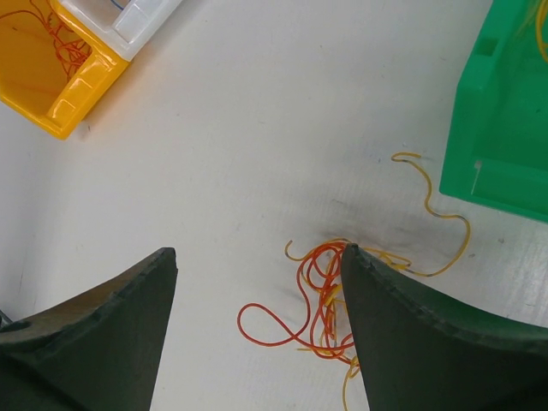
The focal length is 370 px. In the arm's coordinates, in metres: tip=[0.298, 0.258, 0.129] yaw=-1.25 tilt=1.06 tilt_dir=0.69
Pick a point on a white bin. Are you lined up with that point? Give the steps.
White bin: at (123, 27)
Spot straight below the gripper: (354, 244)
Offset right in the image ≈ -0.183 m
Offset up in the image ≈ 0.185 m
Image right, in the arm's axes = (cos(yaw), sin(yaw)) = (cos(-1.25), sin(-1.25)) = (0.315, -0.949)
Image up, in the arm's axes = (-sin(yaw), cos(yaw)) = (0.949, 0.315)
Move = offset right * image right + offset up * image up = -0.183 * (0.315, -0.949) + 0.185 * (0.949, 0.315) = (0.118, 0.232) m
New position = tip + move = (0.298, 0.258) + (0.118, 0.232) = (0.416, 0.490) m
Distance to move = sqrt(0.118^2 + 0.232^2) = 0.260 m
Lined up (within 0.02 m)? 0.260 >= 0.02, so no
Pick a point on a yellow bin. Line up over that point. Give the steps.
Yellow bin: at (53, 98)
Spot straight below the gripper: (354, 244)
Offset right in the image ≈ -0.303 m
Offset up in the image ≈ 0.149 m
Image right, in the arm's axes = (cos(yaw), sin(yaw)) = (cos(-1.25), sin(-1.25)) = (0.315, -0.949)
Image up, in the arm's axes = (-sin(yaw), cos(yaw)) = (0.949, 0.315)
Move = offset right * image right + offset up * image up = -0.303 * (0.315, -0.949) + 0.149 * (0.949, 0.315) = (0.046, 0.334) m
New position = tip + move = (0.298, 0.258) + (0.046, 0.334) = (0.344, 0.592) m
Distance to move = sqrt(0.046^2 + 0.334^2) = 0.337 m
Already lined up (within 0.02 m)? 0.337 >= 0.02, so no
